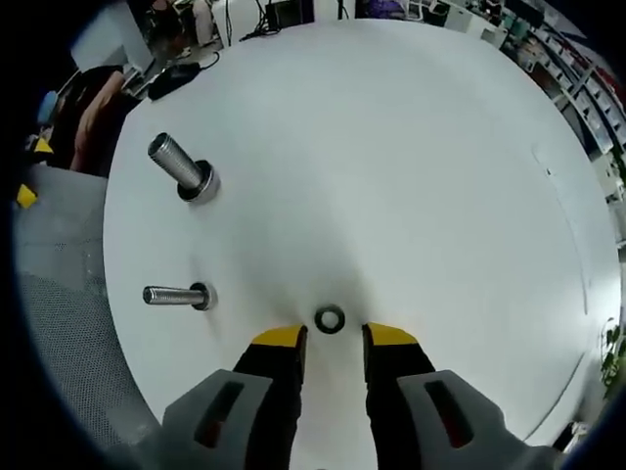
Query: How far from the thick stud at pixel (184, 166) is the thin stud at pixel (176, 295)? Report lengths in mm.
Result: approximately 85 mm
Query: depth from camera for the washer
Report lengths in mm.
Result: approximately 132 mm
Query: Give your best guess for how wide the washer is. Report lengths in mm.
Result: approximately 21 mm
Query: Compare the depth of the thin stud at pixel (176, 295) and the thick stud at pixel (184, 166); which is closer to the camera?
Result: the thin stud
